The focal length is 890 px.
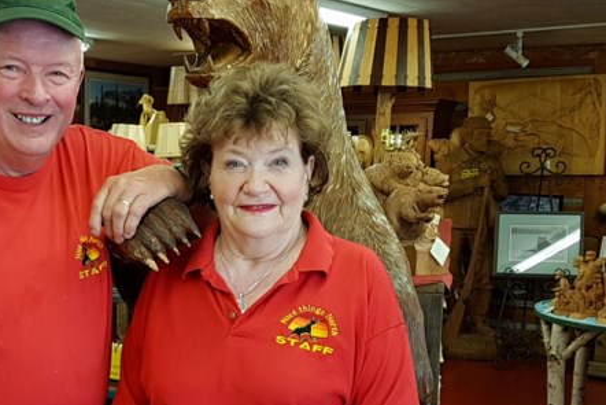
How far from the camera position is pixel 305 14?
1.96 m

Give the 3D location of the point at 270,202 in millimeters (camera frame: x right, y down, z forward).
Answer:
(-57, 1, 1548)

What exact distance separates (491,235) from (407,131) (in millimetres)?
1410

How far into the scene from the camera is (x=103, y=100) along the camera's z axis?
11.8 m

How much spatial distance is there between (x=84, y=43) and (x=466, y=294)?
762 cm

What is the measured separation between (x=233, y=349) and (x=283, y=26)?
0.76 meters

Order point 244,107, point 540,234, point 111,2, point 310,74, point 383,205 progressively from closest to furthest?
point 244,107 → point 310,74 → point 383,205 → point 111,2 → point 540,234

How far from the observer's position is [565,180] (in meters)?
9.69

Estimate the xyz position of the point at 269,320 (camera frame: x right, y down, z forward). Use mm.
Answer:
(-58, 201, 1506)

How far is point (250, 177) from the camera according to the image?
1.54m

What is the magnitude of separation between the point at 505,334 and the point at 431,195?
6.89m

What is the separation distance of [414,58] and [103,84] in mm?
6339

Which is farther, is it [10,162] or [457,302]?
[457,302]

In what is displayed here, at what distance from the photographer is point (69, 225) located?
5.35 feet

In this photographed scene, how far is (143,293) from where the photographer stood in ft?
5.38

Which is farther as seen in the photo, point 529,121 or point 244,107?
point 529,121

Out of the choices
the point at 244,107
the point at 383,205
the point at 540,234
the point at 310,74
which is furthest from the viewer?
the point at 540,234

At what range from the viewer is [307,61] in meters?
1.96

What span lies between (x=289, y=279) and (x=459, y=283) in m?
8.06

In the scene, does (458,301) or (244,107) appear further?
(458,301)

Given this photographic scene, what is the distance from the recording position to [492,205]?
9.54 metres

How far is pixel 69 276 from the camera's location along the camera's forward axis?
5.25ft

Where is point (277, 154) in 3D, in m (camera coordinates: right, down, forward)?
(-0.05, -0.08, 1.56)
